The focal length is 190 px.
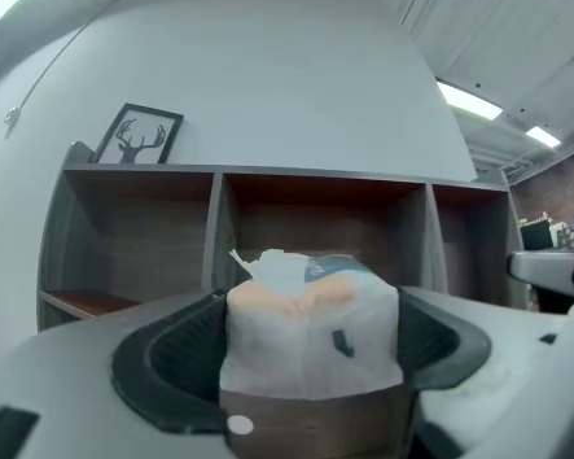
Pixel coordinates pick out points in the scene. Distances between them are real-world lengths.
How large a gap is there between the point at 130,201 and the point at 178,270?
175 mm

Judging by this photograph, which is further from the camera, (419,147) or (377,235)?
(419,147)

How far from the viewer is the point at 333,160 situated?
41.0cm

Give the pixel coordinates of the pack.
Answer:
(311,313)

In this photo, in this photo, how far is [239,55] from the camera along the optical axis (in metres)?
0.459

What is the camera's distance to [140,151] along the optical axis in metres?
0.343

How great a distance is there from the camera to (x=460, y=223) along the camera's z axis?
1.262 ft

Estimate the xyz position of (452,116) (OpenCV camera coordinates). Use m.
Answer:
(0.581, -0.373, 0.466)

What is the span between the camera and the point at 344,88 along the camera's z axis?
17.78 inches

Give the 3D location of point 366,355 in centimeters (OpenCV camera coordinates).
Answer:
(3.6, 6.2, 8.5)

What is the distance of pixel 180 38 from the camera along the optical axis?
47.2 cm

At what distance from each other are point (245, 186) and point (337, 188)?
13.9 centimetres

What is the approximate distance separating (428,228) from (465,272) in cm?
27.0

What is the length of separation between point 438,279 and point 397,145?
35.6 cm

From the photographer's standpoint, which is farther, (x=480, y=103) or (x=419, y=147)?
(x=480, y=103)

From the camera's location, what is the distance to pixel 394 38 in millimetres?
537

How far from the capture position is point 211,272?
0.729 ft

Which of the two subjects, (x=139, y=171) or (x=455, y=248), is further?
(x=455, y=248)
